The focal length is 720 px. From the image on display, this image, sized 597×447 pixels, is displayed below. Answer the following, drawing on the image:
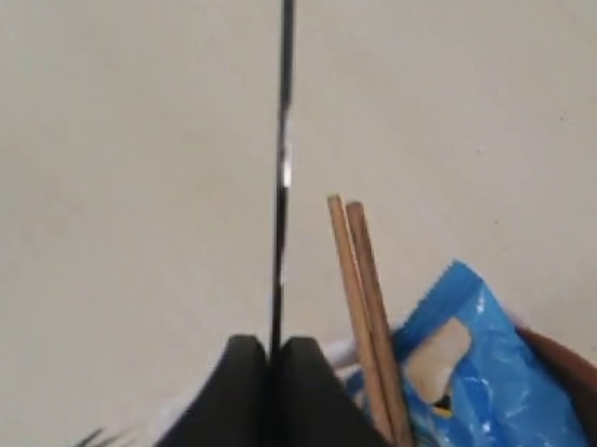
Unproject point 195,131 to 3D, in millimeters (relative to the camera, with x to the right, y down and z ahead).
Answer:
(-57, -51, 397)

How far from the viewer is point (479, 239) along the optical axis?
377 mm

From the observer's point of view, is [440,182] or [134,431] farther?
[440,182]

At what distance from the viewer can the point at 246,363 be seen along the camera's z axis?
104 millimetres

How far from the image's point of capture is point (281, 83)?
0.407m

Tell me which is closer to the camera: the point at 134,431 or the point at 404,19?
the point at 134,431

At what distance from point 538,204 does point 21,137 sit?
282 millimetres

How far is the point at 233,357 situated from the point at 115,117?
0.318 m

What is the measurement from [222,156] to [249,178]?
0.80 inches

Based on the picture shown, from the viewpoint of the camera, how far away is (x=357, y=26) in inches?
16.69

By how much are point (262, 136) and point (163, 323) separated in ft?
0.383

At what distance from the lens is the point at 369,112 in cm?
40.3

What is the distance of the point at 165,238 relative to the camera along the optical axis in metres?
0.373

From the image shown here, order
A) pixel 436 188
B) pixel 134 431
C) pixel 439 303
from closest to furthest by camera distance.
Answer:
pixel 439 303 < pixel 134 431 < pixel 436 188

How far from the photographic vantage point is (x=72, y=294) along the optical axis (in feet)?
1.184

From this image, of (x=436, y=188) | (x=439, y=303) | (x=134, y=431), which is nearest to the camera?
(x=439, y=303)

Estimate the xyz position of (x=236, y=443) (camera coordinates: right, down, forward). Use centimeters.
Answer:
(-0.7, 2.5, 8.2)

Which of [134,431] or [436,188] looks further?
[436,188]

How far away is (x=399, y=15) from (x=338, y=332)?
19.4 cm

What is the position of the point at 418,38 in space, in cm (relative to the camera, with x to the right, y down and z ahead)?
(6.9, -10.7, 42.1)

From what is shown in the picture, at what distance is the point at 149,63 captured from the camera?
1.355 ft

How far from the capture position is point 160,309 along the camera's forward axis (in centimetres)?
35.9

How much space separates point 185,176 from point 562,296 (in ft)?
0.662
